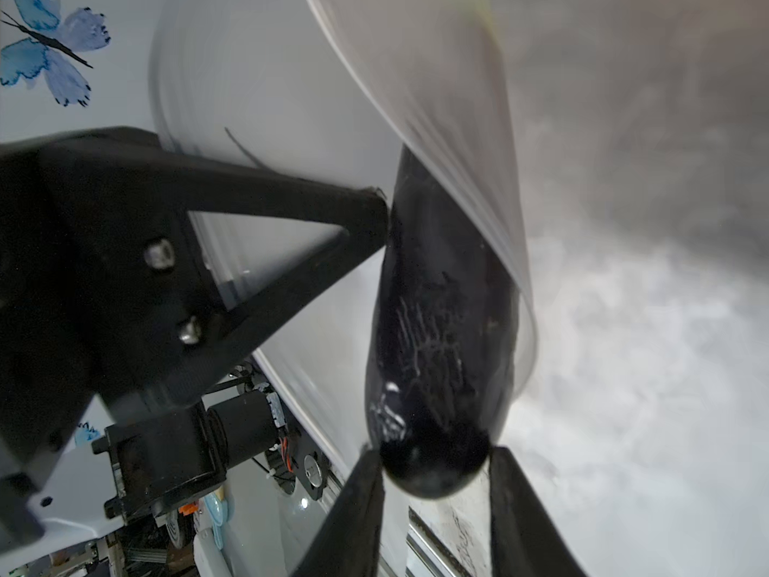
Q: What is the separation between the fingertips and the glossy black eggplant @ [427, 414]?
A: approx. 21 millimetres
